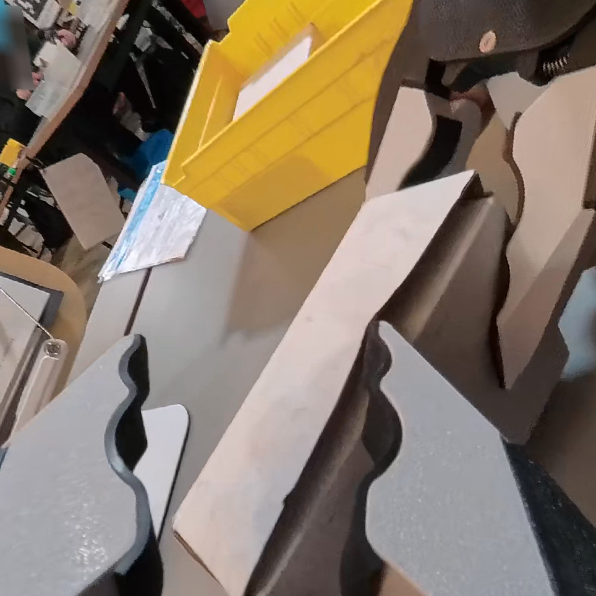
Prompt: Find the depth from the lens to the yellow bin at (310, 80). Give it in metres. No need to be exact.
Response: 0.38 m.

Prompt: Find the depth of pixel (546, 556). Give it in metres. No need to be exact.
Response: 0.07 m.

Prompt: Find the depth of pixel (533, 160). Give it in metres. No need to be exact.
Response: 0.18 m.

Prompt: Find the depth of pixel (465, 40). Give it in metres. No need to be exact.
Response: 0.20 m.

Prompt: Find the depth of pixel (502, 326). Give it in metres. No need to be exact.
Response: 0.18 m.

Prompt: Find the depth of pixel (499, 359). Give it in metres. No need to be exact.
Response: 0.19 m.

